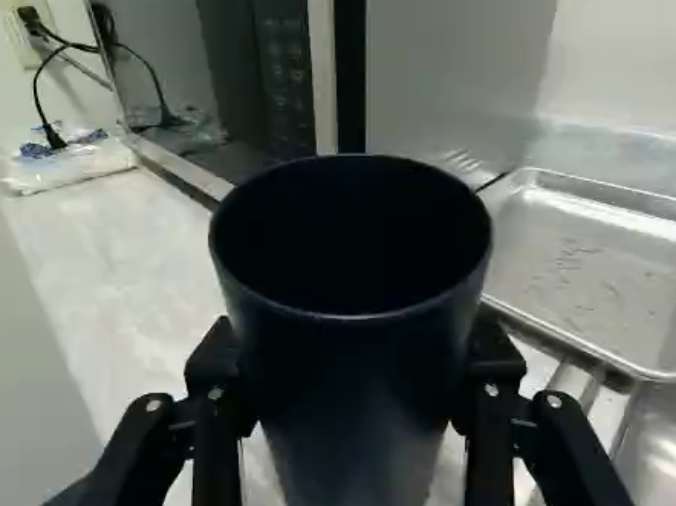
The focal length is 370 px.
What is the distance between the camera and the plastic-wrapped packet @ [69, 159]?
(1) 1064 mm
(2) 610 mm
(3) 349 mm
2

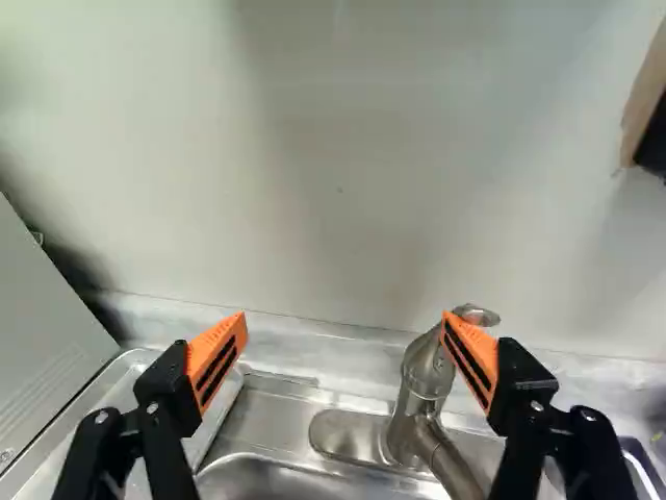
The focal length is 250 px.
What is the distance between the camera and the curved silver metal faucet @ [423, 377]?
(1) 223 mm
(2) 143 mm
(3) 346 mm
1

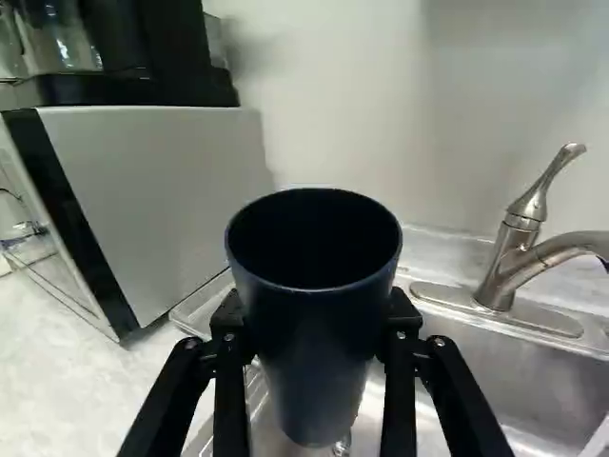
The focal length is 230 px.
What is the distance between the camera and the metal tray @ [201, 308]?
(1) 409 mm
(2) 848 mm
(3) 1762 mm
1

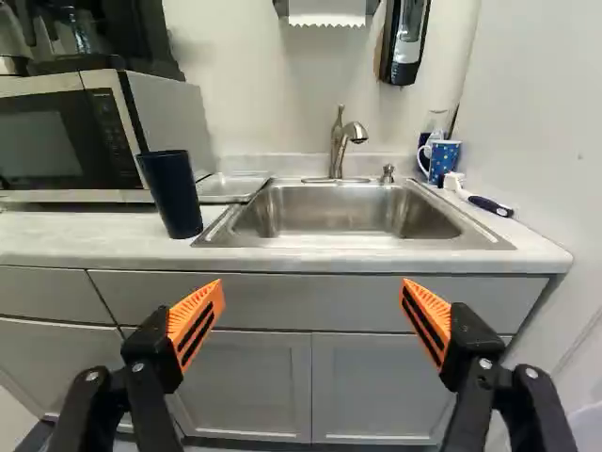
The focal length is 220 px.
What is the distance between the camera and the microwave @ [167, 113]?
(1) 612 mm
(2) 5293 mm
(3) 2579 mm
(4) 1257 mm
1

